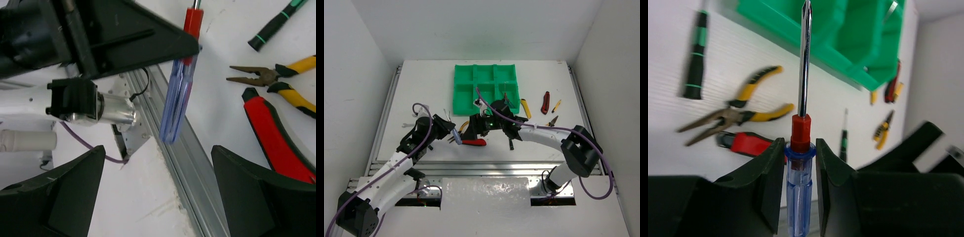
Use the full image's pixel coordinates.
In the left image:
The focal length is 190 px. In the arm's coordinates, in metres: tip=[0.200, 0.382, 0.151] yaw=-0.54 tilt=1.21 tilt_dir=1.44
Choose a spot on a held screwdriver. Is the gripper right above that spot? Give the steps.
Held screwdriver: at (178, 93)
Going straight down, the gripper lands at: (246, 152)
Error right in the picture ≈ 0.002 m
Error up in the picture ≈ 0.049 m
Picture right, in the arm's axes = (cos(yaw), sin(yaw)) = (cos(-0.54), sin(-0.54)) = (0.858, -0.514)
Picture up, in the arm's axes = (-sin(yaw), cos(yaw)) = (0.514, 0.858)
Move = error right · picture right + error up · picture up = 0.002 · (0.858, -0.514) + 0.049 · (0.514, 0.858) = (0.027, 0.041) m
Goal = tip + move = (0.200, 0.382) + (0.027, 0.041) = (0.227, 0.423) m
Length of the move = √(0.027² + 0.041²) = 0.049 m
Lined up (within 0.02 m)? 0.049 ≥ 0.02, so no
